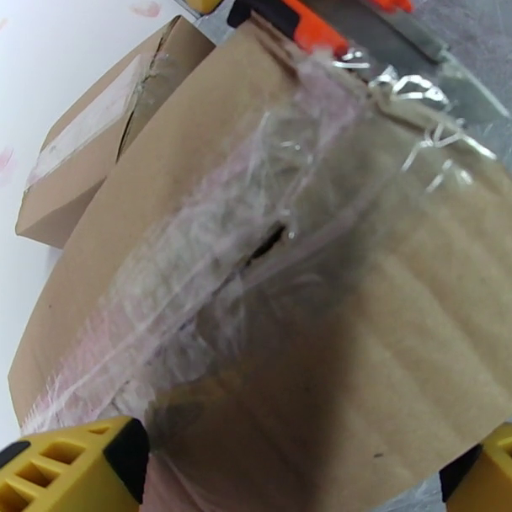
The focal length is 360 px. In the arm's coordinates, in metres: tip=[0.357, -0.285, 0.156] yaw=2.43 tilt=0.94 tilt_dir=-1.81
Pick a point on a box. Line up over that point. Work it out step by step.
Box: at (84, 145)
Where the gripper would land: (303, 437)
Offset right in the image ≈ -0.141 m
Offset up in the image ≈ 0.147 m
Image right, in the arm's axes = (cos(yaw), sin(yaw)) = (cos(2.43), sin(2.43)) = (-0.757, 0.653)
Image up, in the arm's axes = (-sin(yaw), cos(yaw)) = (-0.653, -0.757)
Move = offset right · image right + offset up · image up = -0.141 · (-0.757, 0.653) + 0.147 · (-0.653, -0.757) = (0.011, -0.203) m
Goal = tip + move = (0.357, -0.285) + (0.011, -0.203) = (0.368, -0.488) m
Distance to move = √(0.011² + (-0.203)²) = 0.203 m
Already lined up (within 0.02 m)? 0.203 ≥ 0.02, so no
